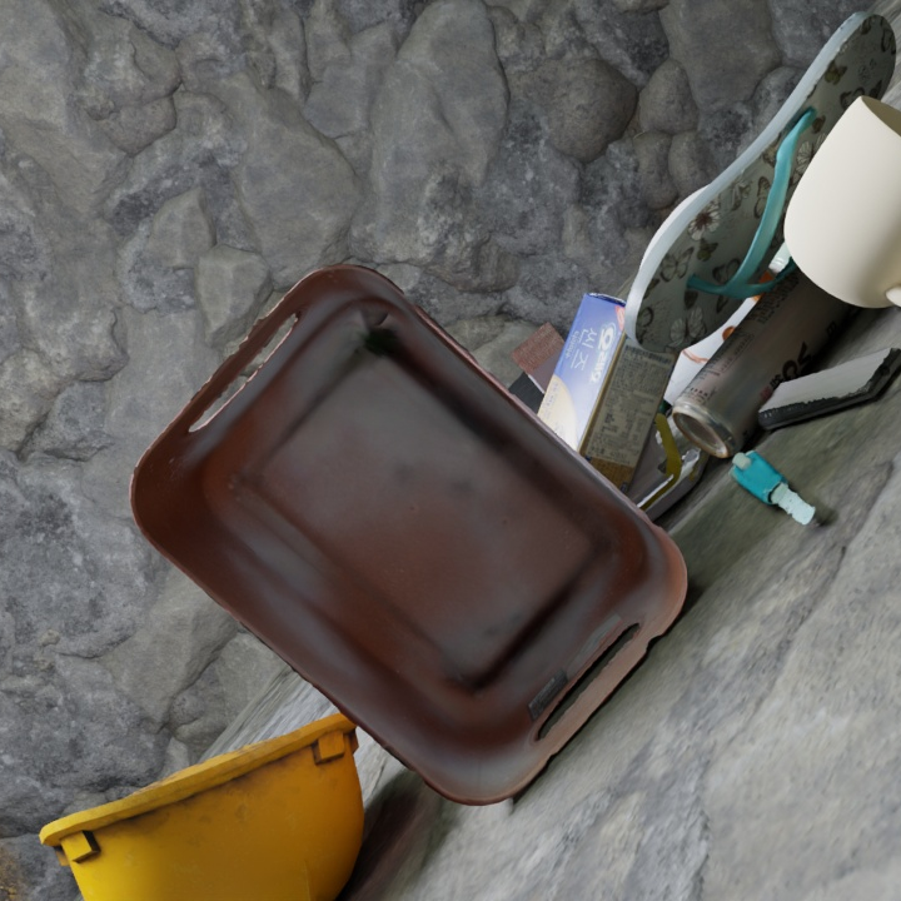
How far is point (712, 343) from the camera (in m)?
0.817
